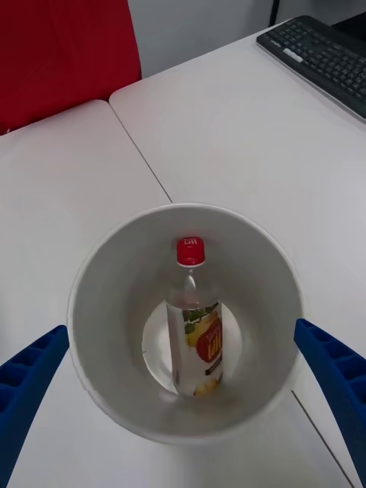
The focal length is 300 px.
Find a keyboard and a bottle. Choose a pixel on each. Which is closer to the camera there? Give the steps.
Keyboard: pixel (337, 65), depth ≈ 68.1 cm
Bottle: pixel (194, 324), depth ≈ 34.1 cm
Depths: 34.1 < 68.1
Closer to the camera: bottle
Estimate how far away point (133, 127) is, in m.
0.654
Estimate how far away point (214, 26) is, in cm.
132.3
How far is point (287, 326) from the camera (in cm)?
28.2
